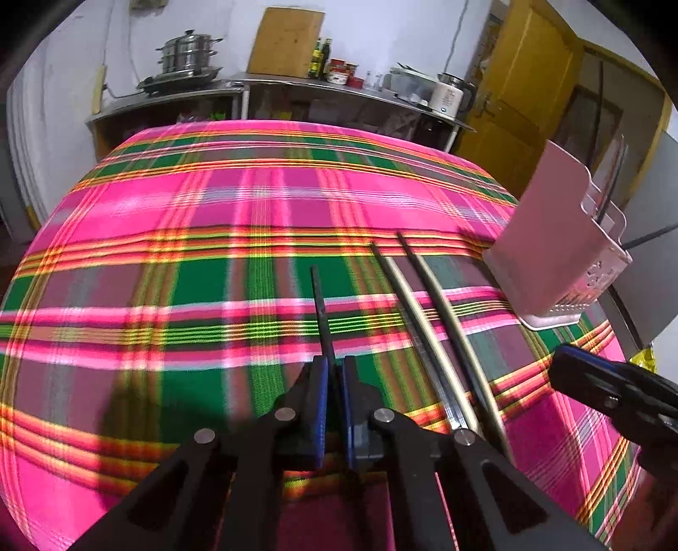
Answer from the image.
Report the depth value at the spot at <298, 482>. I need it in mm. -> The distance from the camera to the spot at <298, 482> is 91 mm.
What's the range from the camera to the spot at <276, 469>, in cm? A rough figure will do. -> The camera is separated from the spot at <276, 469> by 6 cm.
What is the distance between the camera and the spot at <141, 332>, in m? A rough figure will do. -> The spot at <141, 332> sits 0.11 m from the camera.
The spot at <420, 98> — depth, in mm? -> The z-distance from the camera to the spot at <420, 98> is 1038 mm.
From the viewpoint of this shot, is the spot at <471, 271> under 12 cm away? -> no
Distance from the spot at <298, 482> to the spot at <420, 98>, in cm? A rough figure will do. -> The real-world distance between the spot at <420, 98> and the spot at <298, 482> is approximately 156 cm.
